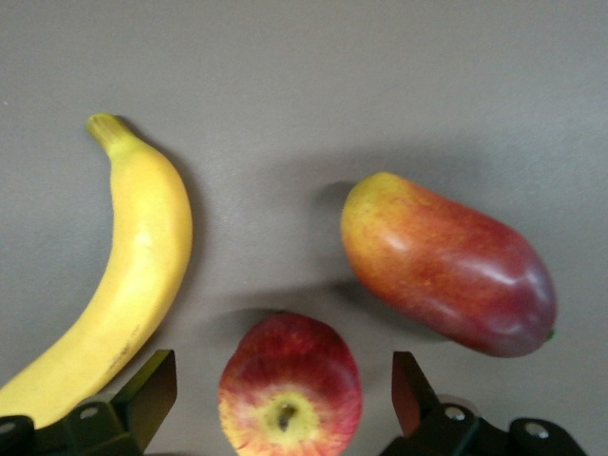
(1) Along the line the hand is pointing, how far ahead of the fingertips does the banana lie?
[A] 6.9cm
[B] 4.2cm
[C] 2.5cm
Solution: C
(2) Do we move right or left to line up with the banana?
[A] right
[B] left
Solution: B
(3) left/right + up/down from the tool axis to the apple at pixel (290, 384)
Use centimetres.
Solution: right by 0.3cm, then down by 0.4cm
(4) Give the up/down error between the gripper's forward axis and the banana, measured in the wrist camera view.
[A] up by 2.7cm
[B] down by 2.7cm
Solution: A
